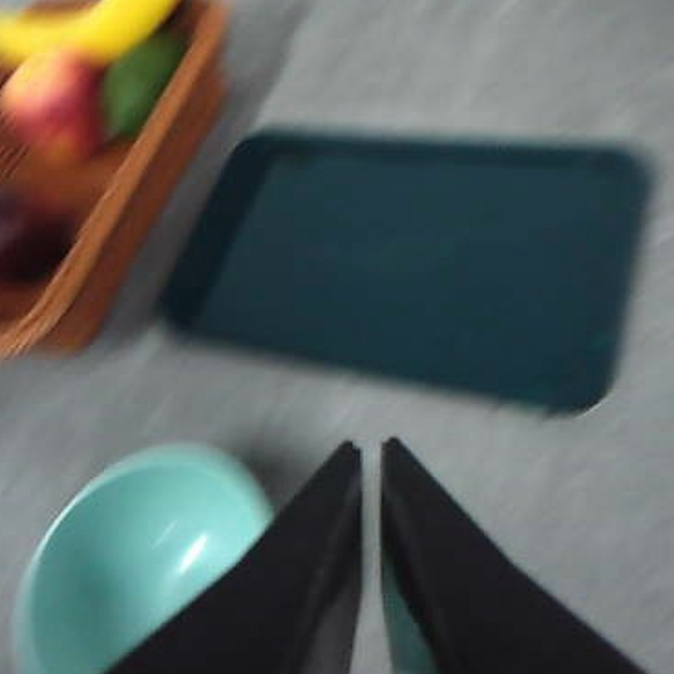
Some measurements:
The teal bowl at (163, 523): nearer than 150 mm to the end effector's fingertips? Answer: no
